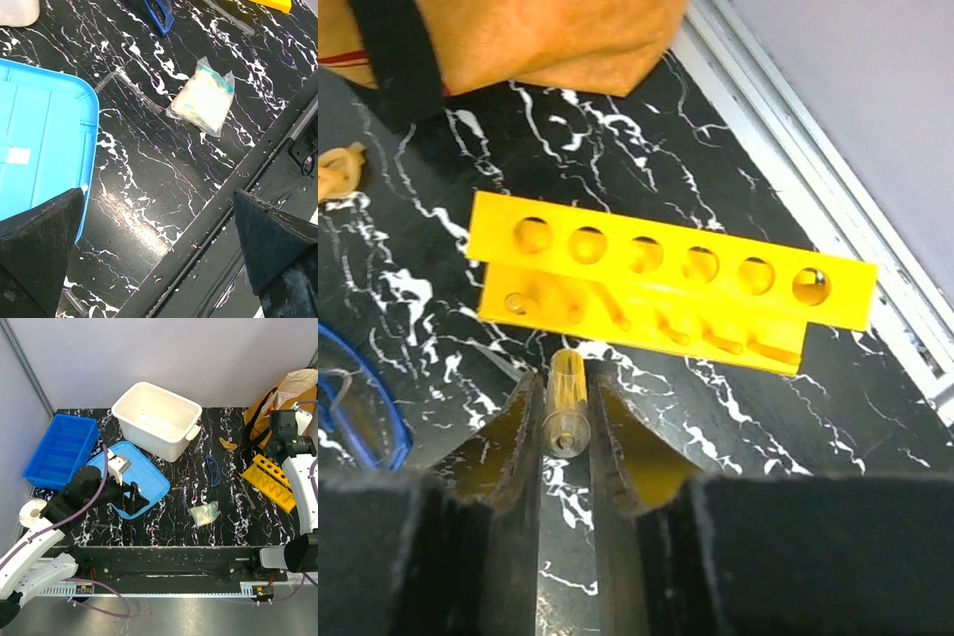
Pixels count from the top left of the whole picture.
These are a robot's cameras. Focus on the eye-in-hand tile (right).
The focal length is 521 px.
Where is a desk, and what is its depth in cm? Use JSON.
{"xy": [437, 238], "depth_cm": 38.1}
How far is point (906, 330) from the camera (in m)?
0.391
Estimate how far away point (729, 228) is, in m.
0.378
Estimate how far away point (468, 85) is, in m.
0.301
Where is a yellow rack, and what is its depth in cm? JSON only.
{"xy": [669, 285], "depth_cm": 29.0}
